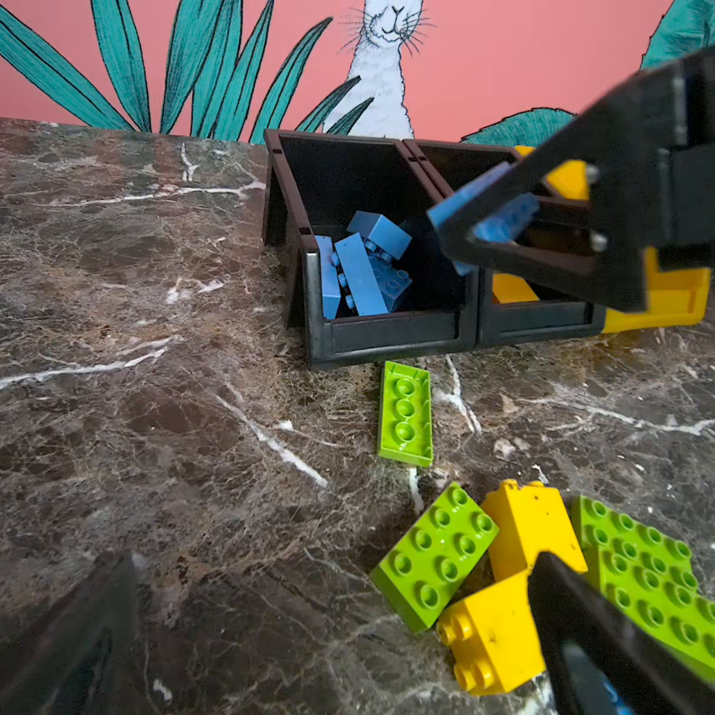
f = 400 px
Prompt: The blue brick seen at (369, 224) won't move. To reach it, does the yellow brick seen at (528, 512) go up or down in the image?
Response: up

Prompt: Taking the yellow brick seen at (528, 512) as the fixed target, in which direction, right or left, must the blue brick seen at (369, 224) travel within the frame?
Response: right

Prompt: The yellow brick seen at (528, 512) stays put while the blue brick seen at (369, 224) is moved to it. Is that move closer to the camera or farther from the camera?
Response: closer

